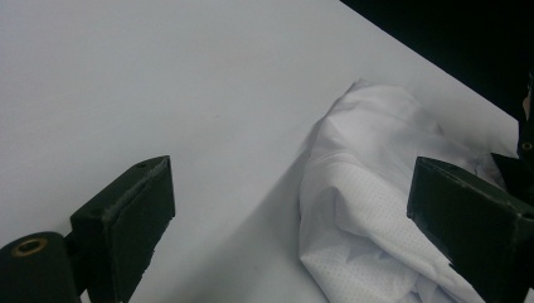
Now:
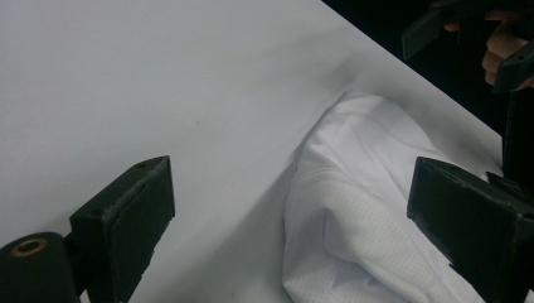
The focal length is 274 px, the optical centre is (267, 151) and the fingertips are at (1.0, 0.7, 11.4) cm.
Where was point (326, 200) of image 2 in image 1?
[335, 180]
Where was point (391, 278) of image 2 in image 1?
[398, 250]
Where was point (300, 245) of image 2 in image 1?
[313, 223]
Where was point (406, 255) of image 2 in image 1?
[411, 229]
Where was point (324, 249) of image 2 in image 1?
[336, 226]
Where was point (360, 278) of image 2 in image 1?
[372, 252]
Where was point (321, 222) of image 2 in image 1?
[331, 201]
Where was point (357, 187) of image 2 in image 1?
[363, 168]
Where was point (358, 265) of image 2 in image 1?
[369, 240]
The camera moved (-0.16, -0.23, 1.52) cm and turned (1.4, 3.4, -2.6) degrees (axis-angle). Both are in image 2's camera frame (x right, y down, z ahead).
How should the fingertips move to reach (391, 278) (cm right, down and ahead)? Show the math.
In image 1: (398, 250)
Lens distortion: small
Without the rotation = (398, 250) rotated by (-1.4, -3.4, 2.6) degrees = (375, 260)
Parallax in y = 260 - 278 = -18 px
Pixels from centre = 260 - 151 = 109 px
Depth = (focal length · move down - pixels from centre · move ahead) / parallax = (274 · (-0.23) - 109 · 1.52) / (-18) = (-63.02 - 165.68) / (-18) = -228.7 / (-18) = 12.7 cm
Right of the camera = (x - centre x) · depth / focal length = (391 - 267) · 12.7 / 274 = 5.7 cm
Down from the camera = (y - centre y) · depth / focal length = (278 - 151) · 12.7 / 274 = 5.9 cm
From the fingertips = (right, down, depth) - fingertips = (5.7, 5.9, 12.7) - (1.0, 0.7, 11.4) = (4.7, 5.2, 1.3) cm
Would closing now pinch that exact spot? no
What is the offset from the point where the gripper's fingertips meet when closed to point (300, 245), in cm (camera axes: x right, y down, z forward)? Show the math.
In image 1: (313, 223)
Lens distortion: small
Without the rotation = (313, 223) rotated by (-1.4, -3.4, 2.6) degrees = (293, 231)
Parallax in y = 231 - 245 = -14 px
Pixels from centre = 231 - 151 = 80 px
Depth = (focal length · move down - pixels from centre · move ahead) / parallax = (274 · (-0.23) - 80 · 1.52) / (-14) = (-63.02 - 121.6) / (-14) = -184.62 / (-14) = 13.2 cm
Right of the camera = (x - centre x) · depth / focal length = (300 - 267) · 13.2 / 274 = 1.6 cm
Down from the camera = (y - centre y) · depth / focal length = (245 - 151) · 13.2 / 274 = 4.5 cm
From the fingertips = (right, down, depth) - fingertips = (1.6, 4.5, 13.2) - (1.0, 0.7, 11.4) = (0.6, 3.8, 1.8) cm
Would closing now pinch that exact spot? no
